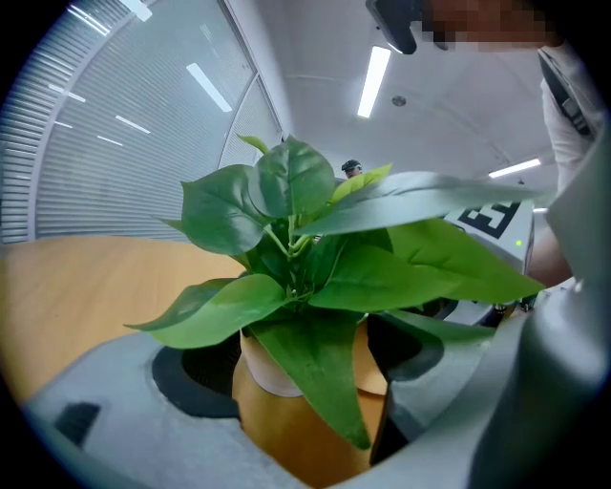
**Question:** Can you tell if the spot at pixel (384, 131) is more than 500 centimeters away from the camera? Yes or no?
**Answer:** no

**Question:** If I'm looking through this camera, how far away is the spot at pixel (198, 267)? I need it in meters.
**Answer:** It's 0.315 meters away.

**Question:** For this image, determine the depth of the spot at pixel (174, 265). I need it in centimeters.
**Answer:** About 28.0 centimeters.

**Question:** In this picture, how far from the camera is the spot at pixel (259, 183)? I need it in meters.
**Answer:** Somewhere near 0.098 meters.

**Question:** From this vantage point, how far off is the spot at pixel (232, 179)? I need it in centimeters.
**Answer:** It's 9.3 centimeters away.

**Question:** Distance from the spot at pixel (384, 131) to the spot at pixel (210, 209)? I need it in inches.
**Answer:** My estimate is 146.6 inches.

